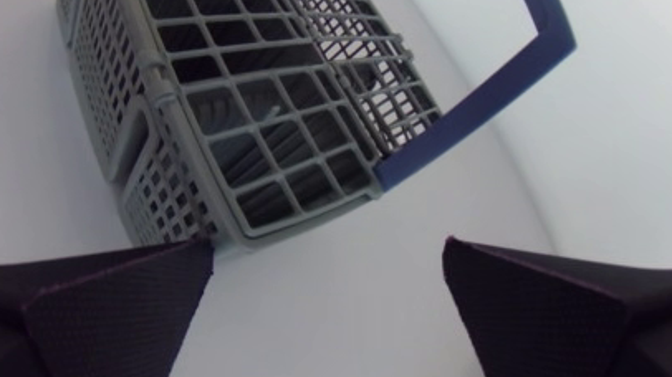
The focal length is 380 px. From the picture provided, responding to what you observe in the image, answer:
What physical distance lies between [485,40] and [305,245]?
0.485 metres

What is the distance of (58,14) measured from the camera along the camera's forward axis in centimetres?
17.9

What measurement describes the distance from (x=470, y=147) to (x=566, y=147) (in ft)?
0.647

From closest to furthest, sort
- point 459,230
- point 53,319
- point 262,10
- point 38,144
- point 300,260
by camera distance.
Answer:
point 53,319 < point 262,10 < point 38,144 < point 300,260 < point 459,230

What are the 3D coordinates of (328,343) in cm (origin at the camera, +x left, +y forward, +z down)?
(0.5, 24.1, 10.6)

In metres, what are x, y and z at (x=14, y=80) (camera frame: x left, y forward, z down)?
(0.192, 0.155, -0.058)

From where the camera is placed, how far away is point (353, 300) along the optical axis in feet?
0.881

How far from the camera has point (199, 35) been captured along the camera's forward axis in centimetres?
11.5

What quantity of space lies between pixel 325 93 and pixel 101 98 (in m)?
0.104

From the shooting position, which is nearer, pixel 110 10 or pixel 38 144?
pixel 110 10

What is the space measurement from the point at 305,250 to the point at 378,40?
147 mm

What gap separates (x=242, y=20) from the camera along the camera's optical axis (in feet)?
0.424

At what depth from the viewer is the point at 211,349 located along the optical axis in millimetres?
190

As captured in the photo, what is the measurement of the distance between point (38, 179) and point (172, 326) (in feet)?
0.488

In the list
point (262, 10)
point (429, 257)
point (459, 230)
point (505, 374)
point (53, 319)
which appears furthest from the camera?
point (459, 230)

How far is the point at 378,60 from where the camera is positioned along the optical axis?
0.178 m

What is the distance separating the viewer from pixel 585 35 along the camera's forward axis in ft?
1.475

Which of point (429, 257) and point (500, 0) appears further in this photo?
point (500, 0)

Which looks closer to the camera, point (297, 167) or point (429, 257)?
point (297, 167)

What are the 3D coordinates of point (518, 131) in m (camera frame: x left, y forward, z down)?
(-0.308, 0.575, -0.090)

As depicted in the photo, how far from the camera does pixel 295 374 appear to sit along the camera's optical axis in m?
0.216

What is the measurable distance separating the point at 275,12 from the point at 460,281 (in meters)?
0.122

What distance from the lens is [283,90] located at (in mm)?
127
